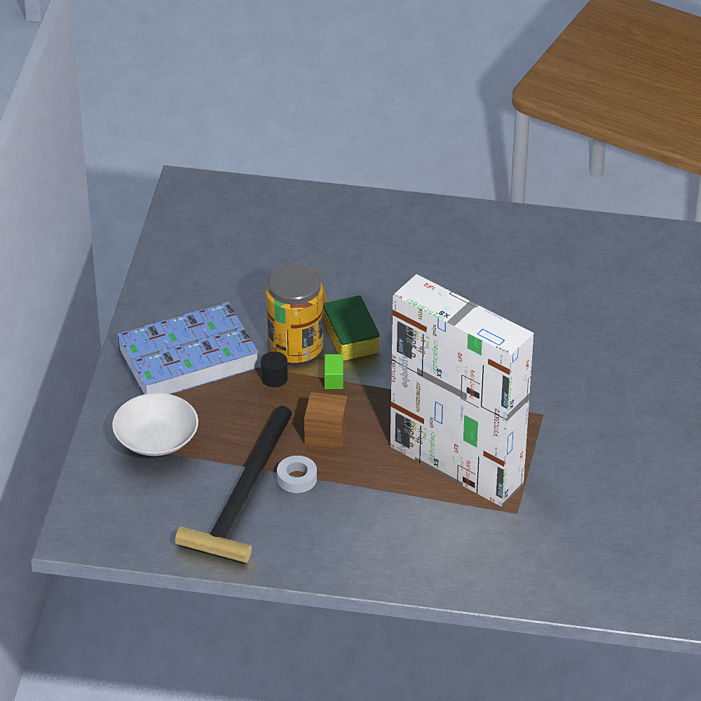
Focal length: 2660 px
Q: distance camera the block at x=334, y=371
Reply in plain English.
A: I'd estimate 4.14 m.
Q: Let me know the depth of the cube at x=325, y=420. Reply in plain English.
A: About 4.03 m.
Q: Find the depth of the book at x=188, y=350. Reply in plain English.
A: Roughly 4.17 m from the viewpoint.
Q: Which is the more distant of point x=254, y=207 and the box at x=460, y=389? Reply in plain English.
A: Point x=254, y=207 is farther.
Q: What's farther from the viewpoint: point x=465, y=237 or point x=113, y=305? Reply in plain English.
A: point x=113, y=305
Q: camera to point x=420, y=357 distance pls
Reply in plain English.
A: I'd say 3.89 m.
